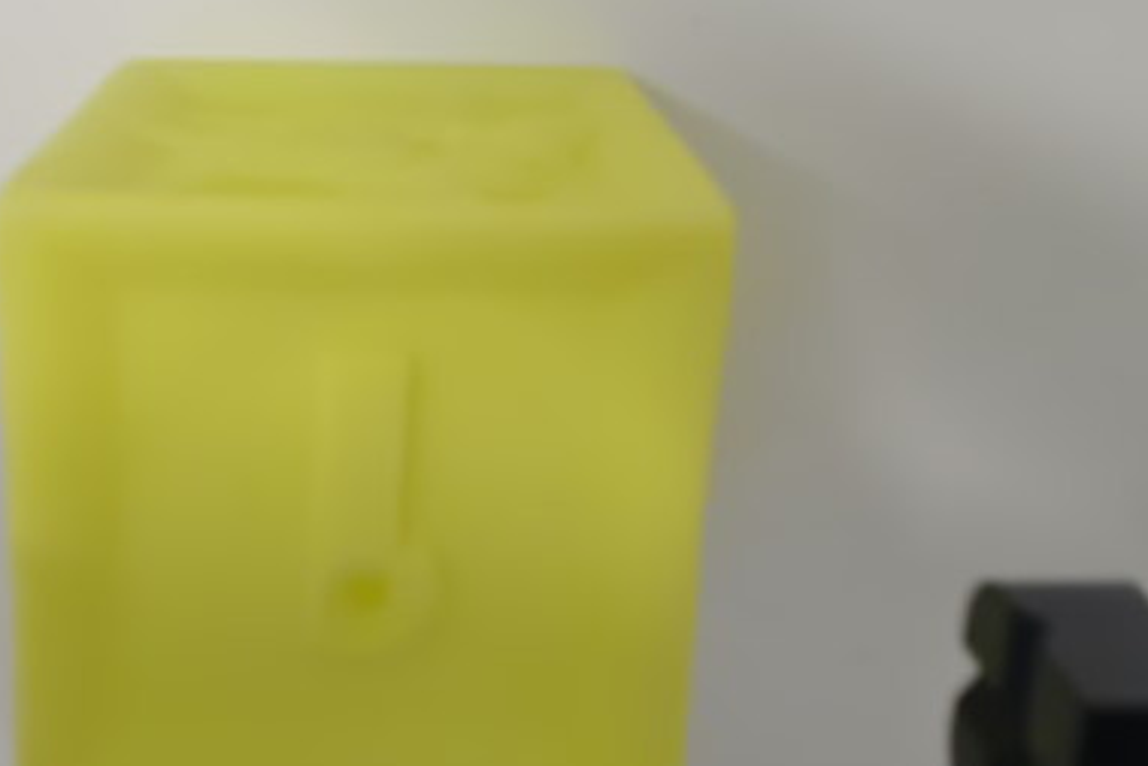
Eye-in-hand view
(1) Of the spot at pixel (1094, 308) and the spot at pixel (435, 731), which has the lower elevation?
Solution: spot at pixel (1094, 308)
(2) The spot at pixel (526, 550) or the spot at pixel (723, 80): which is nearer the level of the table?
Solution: spot at pixel (723, 80)
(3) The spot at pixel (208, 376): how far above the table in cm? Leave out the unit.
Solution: 5.2
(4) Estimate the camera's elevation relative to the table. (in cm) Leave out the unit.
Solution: 15.5
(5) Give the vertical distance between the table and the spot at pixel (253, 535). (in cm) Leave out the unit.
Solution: 5.2
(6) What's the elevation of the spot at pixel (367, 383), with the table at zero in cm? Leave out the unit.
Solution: 5.2
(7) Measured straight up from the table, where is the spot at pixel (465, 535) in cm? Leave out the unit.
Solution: 5.2
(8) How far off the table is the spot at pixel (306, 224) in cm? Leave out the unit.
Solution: 5.1
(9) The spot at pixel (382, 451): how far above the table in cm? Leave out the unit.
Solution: 5.2
